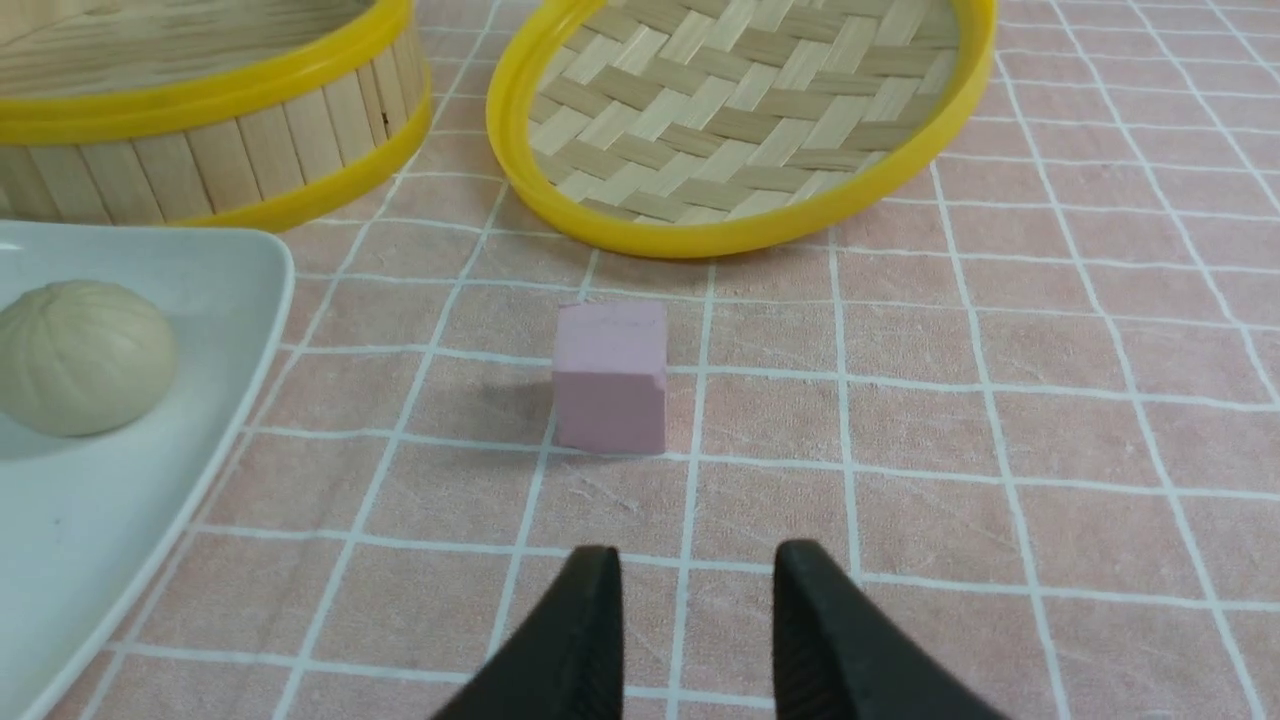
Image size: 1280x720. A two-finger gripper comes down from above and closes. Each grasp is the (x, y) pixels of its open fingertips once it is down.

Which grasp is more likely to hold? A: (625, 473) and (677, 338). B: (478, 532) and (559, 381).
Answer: A

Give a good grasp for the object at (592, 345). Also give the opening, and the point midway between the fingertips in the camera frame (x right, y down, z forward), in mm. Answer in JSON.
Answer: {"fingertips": [[528, 397], [699, 398]], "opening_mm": 56, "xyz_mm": [-15, 7, 296]}

